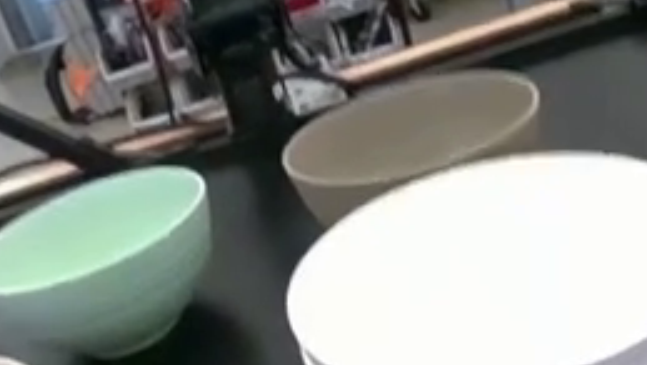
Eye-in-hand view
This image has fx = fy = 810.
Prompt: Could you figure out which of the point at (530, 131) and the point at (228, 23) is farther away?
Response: The point at (228, 23).

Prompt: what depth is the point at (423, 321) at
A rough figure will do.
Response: 308 millimetres.

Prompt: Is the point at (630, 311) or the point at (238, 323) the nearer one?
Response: The point at (630, 311).

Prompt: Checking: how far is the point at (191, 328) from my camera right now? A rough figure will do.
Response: 493 millimetres.

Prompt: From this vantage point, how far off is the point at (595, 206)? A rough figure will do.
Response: 314 millimetres.

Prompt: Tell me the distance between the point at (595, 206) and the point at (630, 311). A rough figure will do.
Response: 54 millimetres.

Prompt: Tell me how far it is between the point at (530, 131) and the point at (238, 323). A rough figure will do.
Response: 201 millimetres.

